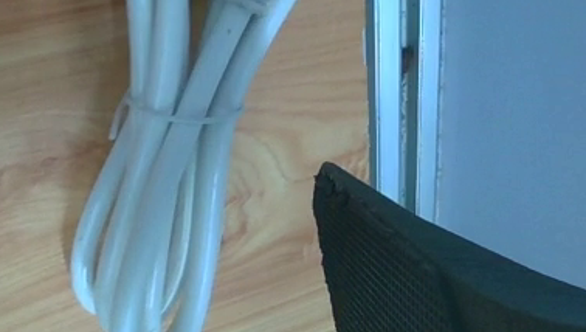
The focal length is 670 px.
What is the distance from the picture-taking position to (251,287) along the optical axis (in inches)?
9.27

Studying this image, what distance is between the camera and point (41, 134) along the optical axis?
0.576 feet

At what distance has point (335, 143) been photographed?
0.726ft

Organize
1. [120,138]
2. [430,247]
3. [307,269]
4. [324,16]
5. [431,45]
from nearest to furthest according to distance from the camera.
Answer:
[430,247]
[120,138]
[324,16]
[307,269]
[431,45]

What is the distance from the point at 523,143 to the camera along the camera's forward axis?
25.8 cm

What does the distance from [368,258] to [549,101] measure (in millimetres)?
149

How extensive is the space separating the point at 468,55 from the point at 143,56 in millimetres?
147

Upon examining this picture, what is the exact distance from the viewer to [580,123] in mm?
233

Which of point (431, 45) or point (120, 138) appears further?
point (431, 45)

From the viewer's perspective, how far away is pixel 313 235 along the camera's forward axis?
23.6 cm

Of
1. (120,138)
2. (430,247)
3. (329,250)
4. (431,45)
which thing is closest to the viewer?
(430,247)

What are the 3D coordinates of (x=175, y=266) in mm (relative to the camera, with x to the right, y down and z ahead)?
(-32, 26, 179)

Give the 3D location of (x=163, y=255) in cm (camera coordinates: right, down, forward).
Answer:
(-3.4, 2.3, 17.2)

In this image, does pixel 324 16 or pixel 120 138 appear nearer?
pixel 120 138

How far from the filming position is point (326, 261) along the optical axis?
0.14 m

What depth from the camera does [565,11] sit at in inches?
8.70

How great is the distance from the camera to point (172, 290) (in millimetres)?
182

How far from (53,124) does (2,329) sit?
7.0 cm

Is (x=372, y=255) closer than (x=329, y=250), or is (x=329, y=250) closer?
(x=372, y=255)

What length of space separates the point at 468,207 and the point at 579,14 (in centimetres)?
10.0

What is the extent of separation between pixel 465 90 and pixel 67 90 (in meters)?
0.16

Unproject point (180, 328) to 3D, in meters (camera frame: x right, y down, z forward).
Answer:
(-0.030, 0.043, 0.181)
